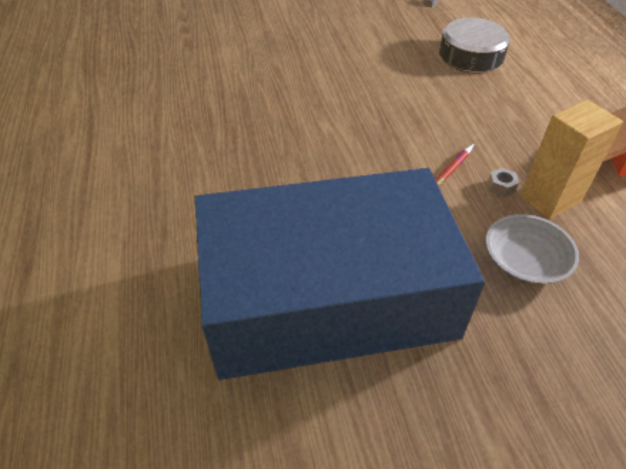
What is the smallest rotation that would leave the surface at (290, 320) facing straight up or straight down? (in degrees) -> 89°
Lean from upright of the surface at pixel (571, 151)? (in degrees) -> 0°
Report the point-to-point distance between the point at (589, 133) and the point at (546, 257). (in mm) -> 110 millimetres
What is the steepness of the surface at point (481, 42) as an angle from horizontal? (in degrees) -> 2°
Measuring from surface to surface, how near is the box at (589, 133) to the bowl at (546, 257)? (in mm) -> 21 millimetres
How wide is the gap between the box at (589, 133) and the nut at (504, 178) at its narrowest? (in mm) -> 6 millimetres
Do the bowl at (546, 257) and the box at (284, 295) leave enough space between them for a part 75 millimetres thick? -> no
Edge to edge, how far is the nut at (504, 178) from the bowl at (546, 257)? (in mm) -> 41 millimetres
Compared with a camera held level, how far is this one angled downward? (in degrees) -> 47°
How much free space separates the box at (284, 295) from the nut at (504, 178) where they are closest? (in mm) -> 95 millimetres
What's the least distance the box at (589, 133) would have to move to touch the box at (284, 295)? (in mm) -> 118 millimetres
